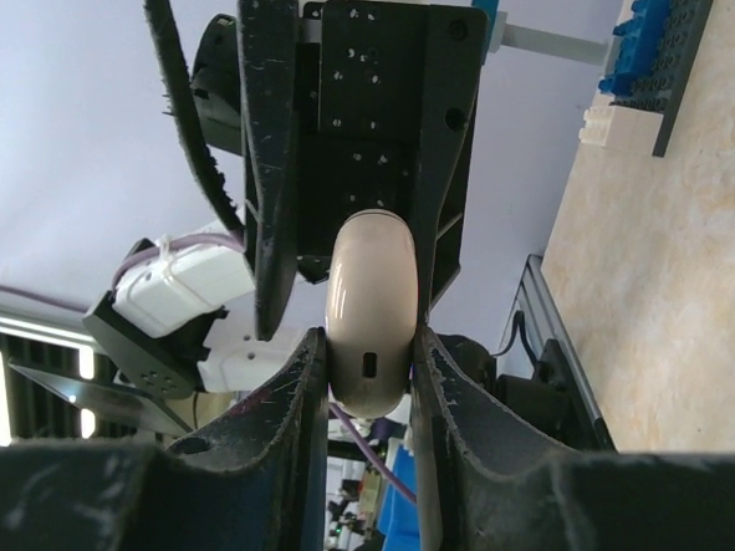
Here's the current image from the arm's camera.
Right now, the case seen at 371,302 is 3 centimetres from the gripper tips.
